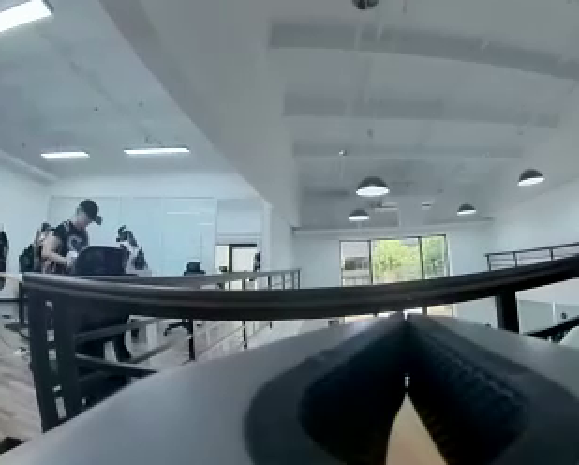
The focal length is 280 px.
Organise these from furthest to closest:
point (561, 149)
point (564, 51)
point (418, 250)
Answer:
1. point (418, 250)
2. point (561, 149)
3. point (564, 51)

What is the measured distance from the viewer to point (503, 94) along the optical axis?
3.168 metres

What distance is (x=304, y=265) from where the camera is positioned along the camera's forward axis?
5861 millimetres

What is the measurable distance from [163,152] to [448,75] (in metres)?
4.776

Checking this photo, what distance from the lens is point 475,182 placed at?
17.845ft

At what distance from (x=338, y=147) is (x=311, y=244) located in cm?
204.5

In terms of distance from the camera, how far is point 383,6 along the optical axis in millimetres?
2253

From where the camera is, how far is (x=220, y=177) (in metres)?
5.506

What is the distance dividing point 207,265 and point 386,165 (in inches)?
155.20

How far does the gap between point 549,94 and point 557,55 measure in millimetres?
986

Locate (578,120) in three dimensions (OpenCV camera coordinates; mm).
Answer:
(5120, -1891, 3032)

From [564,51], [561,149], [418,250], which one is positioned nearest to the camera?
[564,51]

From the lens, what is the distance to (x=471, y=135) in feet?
14.001

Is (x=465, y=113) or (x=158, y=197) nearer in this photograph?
(x=465, y=113)

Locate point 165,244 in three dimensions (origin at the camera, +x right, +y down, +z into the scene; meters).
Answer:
(-2.176, 0.251, 5.255)

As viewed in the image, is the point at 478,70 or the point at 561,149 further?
the point at 561,149

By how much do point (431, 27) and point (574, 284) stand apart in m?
4.369

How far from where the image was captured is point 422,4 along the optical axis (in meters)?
2.093

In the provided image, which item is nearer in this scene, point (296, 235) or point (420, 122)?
point (420, 122)

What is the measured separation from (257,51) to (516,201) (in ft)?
18.107

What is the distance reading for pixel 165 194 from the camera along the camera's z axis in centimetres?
544.9

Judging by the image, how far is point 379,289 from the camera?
2.506 feet

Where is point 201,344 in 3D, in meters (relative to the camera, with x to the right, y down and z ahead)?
(-0.729, 0.889, 2.386)
